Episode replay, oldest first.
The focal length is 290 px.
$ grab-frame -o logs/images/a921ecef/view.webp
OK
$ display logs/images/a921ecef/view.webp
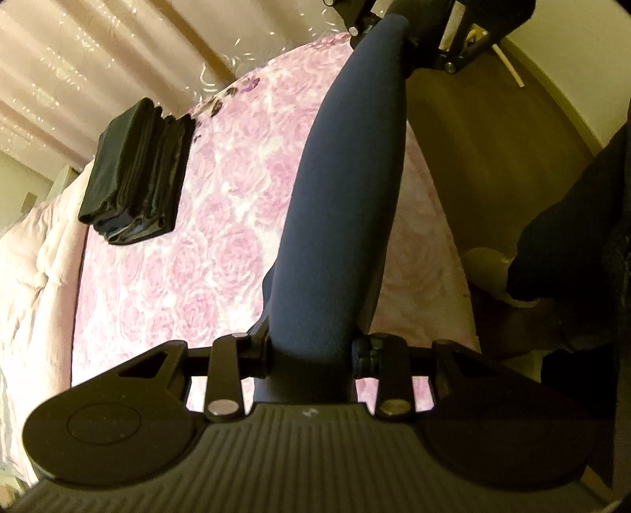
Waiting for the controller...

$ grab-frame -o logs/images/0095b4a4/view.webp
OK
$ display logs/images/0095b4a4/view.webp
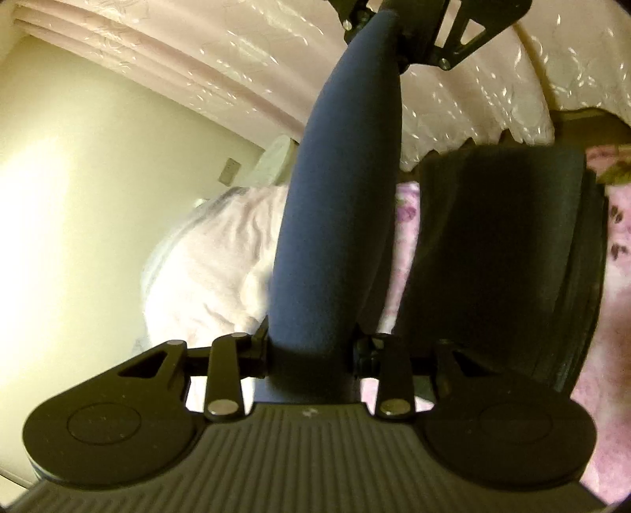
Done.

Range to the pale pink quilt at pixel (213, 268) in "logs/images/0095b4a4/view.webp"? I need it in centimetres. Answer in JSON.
{"result_cm": 84.0}
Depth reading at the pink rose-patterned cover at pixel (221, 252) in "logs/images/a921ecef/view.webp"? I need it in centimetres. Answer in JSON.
{"result_cm": 51.4}
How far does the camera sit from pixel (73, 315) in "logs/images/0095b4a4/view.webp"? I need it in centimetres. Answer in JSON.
{"result_cm": 108.5}
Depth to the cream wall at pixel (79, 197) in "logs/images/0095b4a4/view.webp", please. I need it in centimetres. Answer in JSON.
{"result_cm": 107.7}
